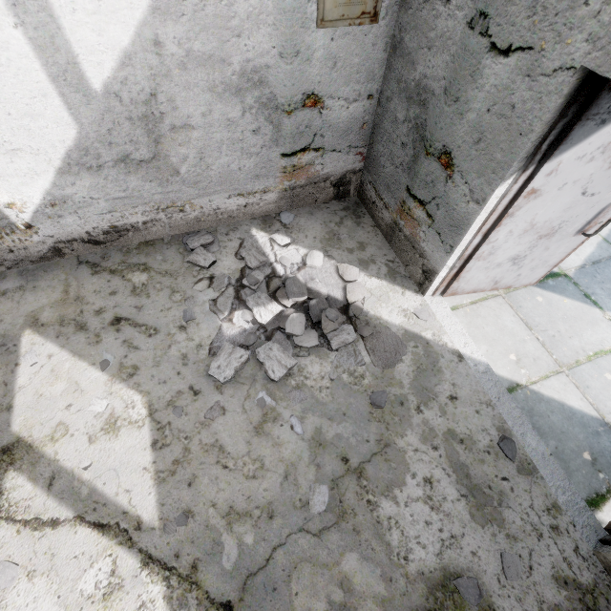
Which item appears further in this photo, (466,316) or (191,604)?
(466,316)

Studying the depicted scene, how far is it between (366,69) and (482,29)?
1.21 metres

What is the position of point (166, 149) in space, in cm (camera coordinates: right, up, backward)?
(-134, 150, -294)

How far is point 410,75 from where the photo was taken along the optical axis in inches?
107

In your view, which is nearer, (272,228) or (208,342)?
(208,342)

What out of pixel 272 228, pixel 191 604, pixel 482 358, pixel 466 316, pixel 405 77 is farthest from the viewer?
pixel 272 228

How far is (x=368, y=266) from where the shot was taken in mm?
3652

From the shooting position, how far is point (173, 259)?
3.58 metres

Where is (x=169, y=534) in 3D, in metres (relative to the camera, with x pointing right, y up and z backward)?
(-0.99, -1.67, -2.23)

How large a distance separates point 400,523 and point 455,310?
2.22 m

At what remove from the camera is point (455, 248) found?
2783 millimetres

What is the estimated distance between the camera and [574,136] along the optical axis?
1915 millimetres

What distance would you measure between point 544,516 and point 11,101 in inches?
204

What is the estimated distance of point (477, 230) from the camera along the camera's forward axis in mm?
2619

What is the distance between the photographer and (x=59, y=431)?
2570mm

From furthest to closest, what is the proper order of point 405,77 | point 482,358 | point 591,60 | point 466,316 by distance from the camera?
point 466,316 > point 482,358 > point 405,77 > point 591,60

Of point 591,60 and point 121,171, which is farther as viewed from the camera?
point 121,171

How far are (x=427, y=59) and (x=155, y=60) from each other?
2179mm

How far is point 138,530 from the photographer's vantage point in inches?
88.5

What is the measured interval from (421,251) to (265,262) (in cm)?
174

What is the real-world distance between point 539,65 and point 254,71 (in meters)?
2.12

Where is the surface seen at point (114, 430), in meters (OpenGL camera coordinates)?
(-1.63, -1.06, -2.60)

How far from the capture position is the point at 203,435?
260 cm
